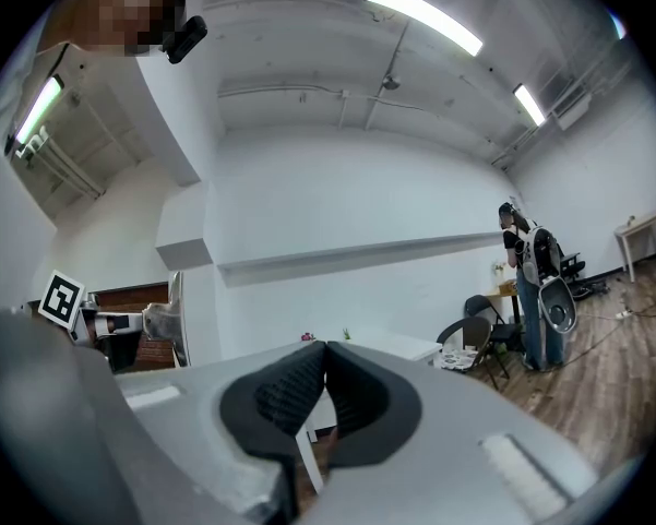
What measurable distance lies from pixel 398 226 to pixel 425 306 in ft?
2.617

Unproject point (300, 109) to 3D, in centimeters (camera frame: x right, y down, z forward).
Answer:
(-30.8, -173.3, 145.0)

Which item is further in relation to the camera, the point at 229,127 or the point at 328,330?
the point at 229,127

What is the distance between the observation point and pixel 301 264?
52.17 inches

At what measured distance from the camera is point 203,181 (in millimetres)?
1029

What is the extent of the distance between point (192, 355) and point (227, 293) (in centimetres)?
52.5

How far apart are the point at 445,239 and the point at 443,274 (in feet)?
1.306

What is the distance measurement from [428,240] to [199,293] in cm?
205.2

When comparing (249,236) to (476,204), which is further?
(476,204)

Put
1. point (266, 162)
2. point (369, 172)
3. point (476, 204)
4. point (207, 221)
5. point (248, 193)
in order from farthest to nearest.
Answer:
1. point (476, 204)
2. point (369, 172)
3. point (266, 162)
4. point (248, 193)
5. point (207, 221)

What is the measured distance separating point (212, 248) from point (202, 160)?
29.91 inches

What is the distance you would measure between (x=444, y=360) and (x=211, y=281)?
1942 millimetres

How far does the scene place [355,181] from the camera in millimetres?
1468

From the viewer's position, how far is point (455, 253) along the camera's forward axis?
166.3 centimetres

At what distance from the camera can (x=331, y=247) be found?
1236mm

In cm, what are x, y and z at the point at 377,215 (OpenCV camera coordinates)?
(43.4, -41.4, 139.2)

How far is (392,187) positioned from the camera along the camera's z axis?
153.1 cm

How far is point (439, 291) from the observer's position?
1492 mm

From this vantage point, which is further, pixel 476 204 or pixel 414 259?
pixel 476 204

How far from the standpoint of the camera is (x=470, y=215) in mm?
1680

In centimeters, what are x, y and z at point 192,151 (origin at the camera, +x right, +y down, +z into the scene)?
(-100.0, -81.9, 86.7)

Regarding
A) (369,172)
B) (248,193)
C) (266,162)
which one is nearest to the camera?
(248,193)

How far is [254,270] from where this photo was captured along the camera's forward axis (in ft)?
4.099
